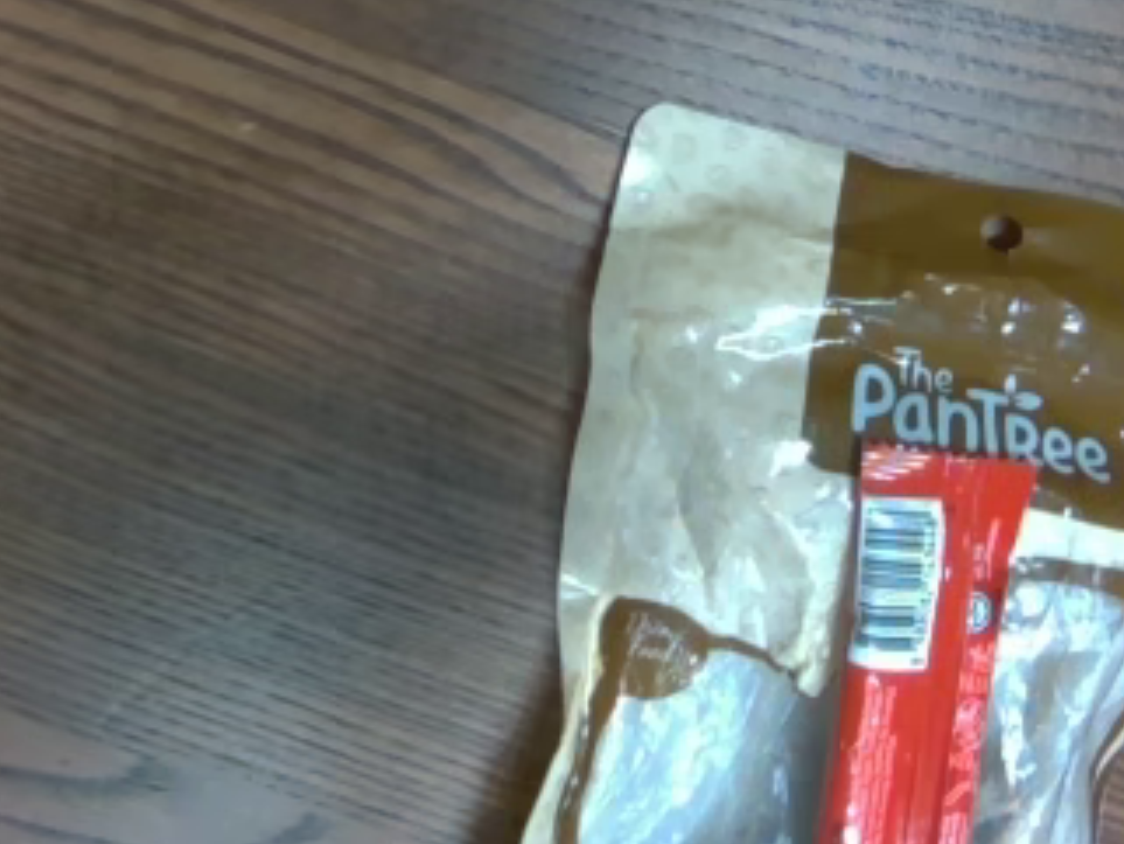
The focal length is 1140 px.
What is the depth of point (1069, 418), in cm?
22.2
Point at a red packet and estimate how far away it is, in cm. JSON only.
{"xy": [936, 502], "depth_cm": 21.3}
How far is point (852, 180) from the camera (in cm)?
23.2
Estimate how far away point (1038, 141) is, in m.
0.235
